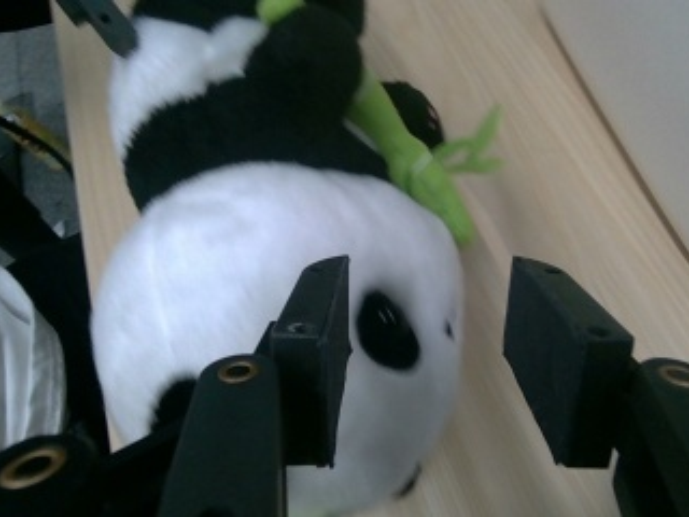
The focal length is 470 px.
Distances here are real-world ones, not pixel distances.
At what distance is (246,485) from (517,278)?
0.227 ft

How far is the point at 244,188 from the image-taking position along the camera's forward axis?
0.450 feet

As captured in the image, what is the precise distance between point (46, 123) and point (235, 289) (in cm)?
145.1

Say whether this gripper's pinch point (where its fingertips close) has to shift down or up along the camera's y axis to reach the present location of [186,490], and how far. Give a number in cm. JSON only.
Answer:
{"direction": "down", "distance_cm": 1.7}

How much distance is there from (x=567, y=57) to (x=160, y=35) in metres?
0.250

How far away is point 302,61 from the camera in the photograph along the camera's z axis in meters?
0.149

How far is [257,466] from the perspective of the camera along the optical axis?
51 mm

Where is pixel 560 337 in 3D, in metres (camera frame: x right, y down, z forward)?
(0.036, 0.013, 0.075)

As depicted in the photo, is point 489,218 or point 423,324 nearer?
point 423,324

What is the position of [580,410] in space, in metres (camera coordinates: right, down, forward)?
(0.037, 0.024, 0.070)

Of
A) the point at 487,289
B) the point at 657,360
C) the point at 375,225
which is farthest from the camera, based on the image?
the point at 487,289

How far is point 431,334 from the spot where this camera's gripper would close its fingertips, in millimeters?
43

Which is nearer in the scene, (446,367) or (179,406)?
(179,406)

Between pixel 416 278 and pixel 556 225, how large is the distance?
137 millimetres

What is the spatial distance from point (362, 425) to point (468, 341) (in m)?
0.114

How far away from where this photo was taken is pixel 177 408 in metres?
0.123

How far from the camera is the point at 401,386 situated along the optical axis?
13.9cm

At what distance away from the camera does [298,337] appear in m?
0.070

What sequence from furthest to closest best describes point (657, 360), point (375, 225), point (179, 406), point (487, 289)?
point (487, 289) → point (375, 225) → point (179, 406) → point (657, 360)

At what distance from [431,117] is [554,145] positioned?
0.254ft

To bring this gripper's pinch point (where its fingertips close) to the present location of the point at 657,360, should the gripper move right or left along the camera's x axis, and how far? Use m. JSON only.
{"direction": "right", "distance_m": 0.029}

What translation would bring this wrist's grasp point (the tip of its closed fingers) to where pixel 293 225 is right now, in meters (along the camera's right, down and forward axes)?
(-0.032, -0.016, 0.021)

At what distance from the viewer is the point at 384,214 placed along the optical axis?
0.489ft

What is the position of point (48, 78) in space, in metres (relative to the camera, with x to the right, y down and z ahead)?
(-0.826, -0.505, 1.376)

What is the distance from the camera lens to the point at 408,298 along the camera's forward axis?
5.73 inches

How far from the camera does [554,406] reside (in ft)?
0.253

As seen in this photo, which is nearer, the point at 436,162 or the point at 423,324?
the point at 423,324
